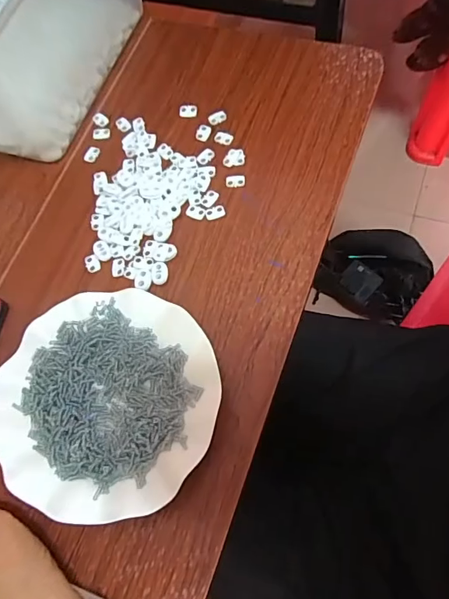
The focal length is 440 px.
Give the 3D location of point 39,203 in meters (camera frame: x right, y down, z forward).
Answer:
(-0.189, -0.095, 0.480)

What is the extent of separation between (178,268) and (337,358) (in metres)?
0.196

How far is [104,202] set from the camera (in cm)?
46.3

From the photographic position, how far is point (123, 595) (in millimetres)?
309

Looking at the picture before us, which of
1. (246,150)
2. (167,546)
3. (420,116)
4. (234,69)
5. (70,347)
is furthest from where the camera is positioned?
(420,116)

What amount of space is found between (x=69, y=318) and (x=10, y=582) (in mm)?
203

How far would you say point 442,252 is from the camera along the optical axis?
3.065ft

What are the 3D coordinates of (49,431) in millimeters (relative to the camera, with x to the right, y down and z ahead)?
(-140, 108, 350)

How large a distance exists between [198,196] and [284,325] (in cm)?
16.2

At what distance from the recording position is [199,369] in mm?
356

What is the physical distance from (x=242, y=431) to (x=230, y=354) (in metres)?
0.067

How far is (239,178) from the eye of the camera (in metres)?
0.451

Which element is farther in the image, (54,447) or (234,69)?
(234,69)

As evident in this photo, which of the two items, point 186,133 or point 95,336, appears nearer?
point 95,336

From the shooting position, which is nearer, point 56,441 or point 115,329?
point 56,441

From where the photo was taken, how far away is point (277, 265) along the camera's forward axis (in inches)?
16.08

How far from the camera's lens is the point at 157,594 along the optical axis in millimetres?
303

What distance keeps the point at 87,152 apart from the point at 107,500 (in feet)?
1.171

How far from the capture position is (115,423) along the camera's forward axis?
1.170 feet

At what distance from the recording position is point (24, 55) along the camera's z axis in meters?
0.492

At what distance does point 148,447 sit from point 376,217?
832mm

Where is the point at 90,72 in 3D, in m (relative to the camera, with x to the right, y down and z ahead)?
(-0.146, -0.245, 0.524)

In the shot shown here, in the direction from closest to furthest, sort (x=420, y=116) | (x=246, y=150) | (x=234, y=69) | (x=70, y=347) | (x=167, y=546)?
(x=167, y=546), (x=70, y=347), (x=246, y=150), (x=234, y=69), (x=420, y=116)
